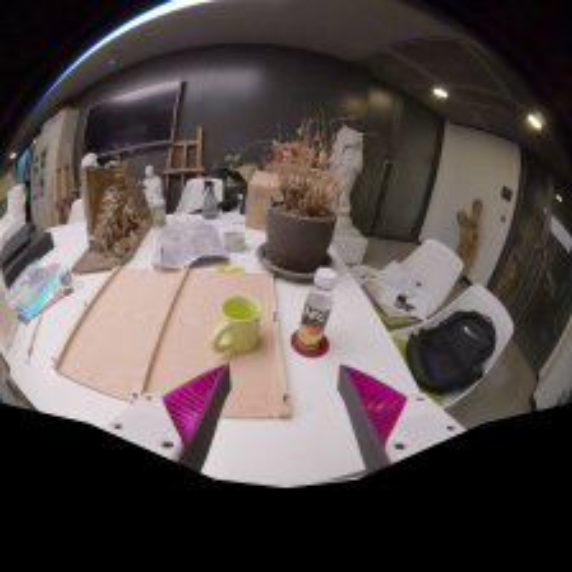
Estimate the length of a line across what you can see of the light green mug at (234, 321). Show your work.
True span ~ 11.1 cm
Edges: (234, 297), (234, 351)
Span in the image = 351 - 297 = 54 px
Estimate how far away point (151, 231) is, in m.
0.91
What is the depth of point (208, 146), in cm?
211.1
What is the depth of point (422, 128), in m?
2.49
